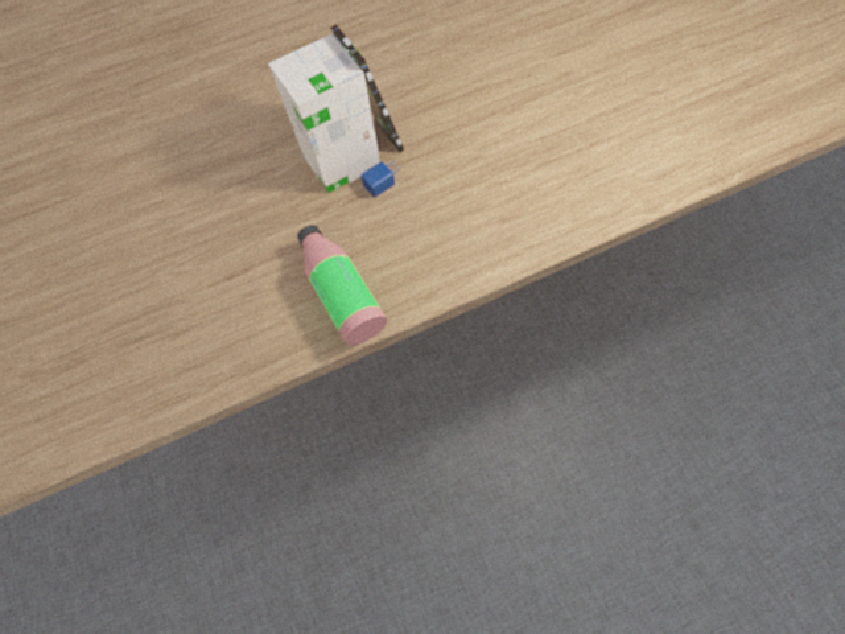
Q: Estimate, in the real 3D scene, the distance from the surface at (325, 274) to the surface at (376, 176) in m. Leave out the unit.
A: 0.17
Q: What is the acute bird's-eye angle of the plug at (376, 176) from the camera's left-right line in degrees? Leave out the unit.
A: 38
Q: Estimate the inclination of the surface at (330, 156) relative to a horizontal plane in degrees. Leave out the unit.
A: 90
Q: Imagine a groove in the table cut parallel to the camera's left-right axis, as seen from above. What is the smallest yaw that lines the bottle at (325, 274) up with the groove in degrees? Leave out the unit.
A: 59
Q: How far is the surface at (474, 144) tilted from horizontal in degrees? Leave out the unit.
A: 0
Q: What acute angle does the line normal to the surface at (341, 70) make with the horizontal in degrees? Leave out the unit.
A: 90
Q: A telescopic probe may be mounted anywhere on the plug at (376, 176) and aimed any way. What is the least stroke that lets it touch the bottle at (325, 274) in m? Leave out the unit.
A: 0.09
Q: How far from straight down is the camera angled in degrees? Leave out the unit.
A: 23
